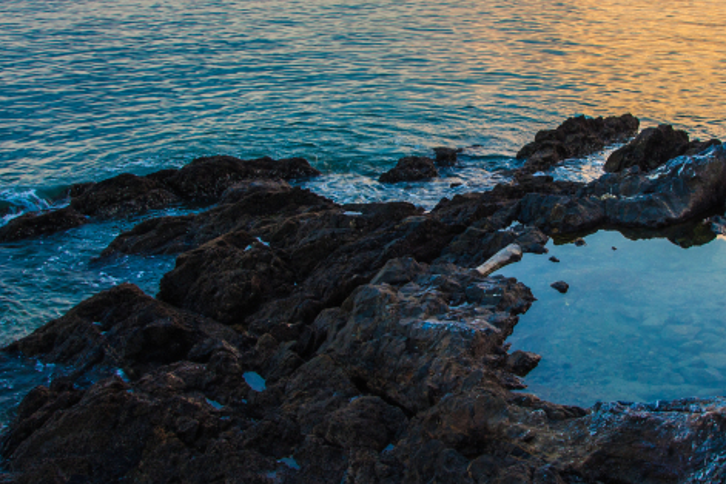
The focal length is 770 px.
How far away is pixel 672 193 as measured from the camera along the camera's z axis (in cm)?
1453

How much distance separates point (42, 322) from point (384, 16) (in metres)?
28.5

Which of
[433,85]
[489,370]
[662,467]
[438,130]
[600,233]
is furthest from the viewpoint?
[433,85]

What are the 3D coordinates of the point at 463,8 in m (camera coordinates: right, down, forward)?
(5.37, -12.48, 39.86)

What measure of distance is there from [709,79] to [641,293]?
1686 centimetres

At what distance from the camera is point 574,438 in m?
8.00

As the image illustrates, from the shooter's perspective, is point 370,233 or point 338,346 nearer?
point 338,346

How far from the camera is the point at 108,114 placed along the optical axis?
26125 mm

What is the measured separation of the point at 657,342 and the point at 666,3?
109 ft

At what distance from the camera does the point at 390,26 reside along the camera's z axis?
3681cm

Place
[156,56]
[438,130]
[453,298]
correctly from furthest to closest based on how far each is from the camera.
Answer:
[156,56], [438,130], [453,298]

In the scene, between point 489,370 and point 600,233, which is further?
point 600,233

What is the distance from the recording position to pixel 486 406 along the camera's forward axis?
8642 mm

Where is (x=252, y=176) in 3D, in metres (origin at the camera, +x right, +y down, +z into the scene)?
(-2.67, -1.70, 20.06)

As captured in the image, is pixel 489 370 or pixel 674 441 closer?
pixel 674 441

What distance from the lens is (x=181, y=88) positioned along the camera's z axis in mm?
28789

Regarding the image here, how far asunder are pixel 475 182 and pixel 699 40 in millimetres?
17912

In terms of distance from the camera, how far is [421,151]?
845 inches

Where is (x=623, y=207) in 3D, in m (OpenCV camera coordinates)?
(5.19, -0.69, 14.65)

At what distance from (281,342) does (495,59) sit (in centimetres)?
2097

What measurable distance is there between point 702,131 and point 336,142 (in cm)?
1064

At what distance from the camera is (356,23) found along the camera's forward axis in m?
38.0

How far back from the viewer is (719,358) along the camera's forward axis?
1006 cm
